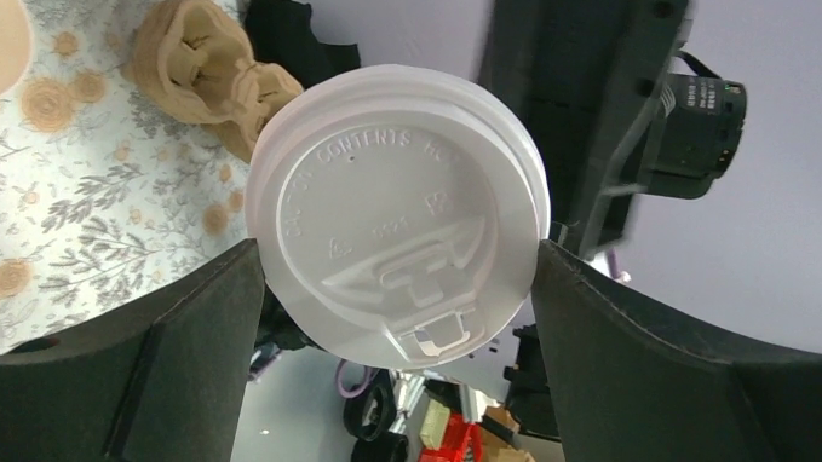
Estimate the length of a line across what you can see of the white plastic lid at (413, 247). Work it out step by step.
Actual span ≈ 8.6 cm
Endpoints: (350, 73), (454, 358)
Span in the image = sqrt((454 - 350)^2 + (358 - 73)^2) = 303 px
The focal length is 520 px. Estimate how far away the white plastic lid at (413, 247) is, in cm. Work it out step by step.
Depth = focal length * actual span / span in the image = 520 * 8.6 / 303 = 14.8 cm
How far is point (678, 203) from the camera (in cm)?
71.5
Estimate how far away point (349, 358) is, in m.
0.152
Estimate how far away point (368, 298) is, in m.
0.149
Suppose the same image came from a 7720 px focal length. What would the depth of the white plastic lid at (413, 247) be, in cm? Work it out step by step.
Depth = focal length * actual span / span in the image = 7720 * 8.6 / 303 = 219.1 cm
